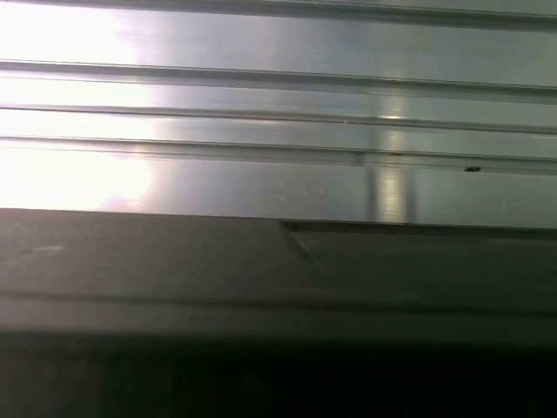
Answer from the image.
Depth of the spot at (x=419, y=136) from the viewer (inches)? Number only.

8.0

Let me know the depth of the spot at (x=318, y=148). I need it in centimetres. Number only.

20.2

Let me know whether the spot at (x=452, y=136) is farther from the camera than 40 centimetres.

no

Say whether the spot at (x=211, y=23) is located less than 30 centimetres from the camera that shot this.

yes

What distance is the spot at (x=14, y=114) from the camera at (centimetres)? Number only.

19.2

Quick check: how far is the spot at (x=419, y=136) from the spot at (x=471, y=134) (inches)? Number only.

1.2

